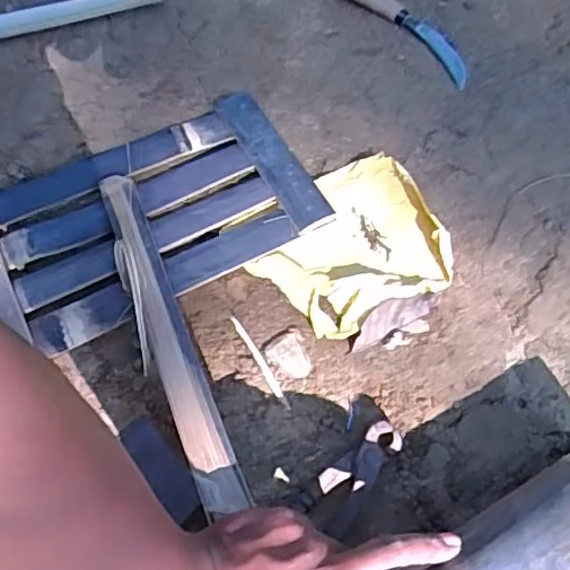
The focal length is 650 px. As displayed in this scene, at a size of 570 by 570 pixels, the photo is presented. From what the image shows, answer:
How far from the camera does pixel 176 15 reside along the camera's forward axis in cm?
72.7

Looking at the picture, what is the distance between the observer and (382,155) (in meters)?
0.613

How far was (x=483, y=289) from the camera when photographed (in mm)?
563

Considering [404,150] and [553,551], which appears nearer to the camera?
[553,551]

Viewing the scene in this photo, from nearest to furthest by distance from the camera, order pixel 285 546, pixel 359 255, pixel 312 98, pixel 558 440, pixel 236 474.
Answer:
1. pixel 285 546
2. pixel 236 474
3. pixel 558 440
4. pixel 359 255
5. pixel 312 98

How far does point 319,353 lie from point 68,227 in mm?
255

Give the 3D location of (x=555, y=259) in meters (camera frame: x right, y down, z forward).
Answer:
(0.242, -0.023, 0.570)

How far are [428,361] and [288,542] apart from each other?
21.1 centimetres

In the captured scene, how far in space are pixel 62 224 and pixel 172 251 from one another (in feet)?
0.354

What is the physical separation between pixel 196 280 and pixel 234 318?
49mm

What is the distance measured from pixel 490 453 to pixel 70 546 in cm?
34.3

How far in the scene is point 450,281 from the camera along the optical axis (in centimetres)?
55.4

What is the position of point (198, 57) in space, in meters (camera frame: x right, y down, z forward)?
(-0.096, -0.253, 0.709)

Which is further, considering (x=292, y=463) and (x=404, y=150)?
(x=404, y=150)

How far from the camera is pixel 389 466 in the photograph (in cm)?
49.1

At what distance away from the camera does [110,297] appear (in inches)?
21.54

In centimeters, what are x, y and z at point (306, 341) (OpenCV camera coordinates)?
(1.8, 4.7, 54.7)

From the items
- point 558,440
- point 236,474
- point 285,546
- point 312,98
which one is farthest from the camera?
point 312,98

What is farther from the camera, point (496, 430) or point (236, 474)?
point (496, 430)

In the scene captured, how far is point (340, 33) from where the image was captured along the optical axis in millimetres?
701

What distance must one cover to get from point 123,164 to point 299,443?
31.2cm

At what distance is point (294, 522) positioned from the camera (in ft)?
1.245

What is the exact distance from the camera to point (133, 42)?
704 mm
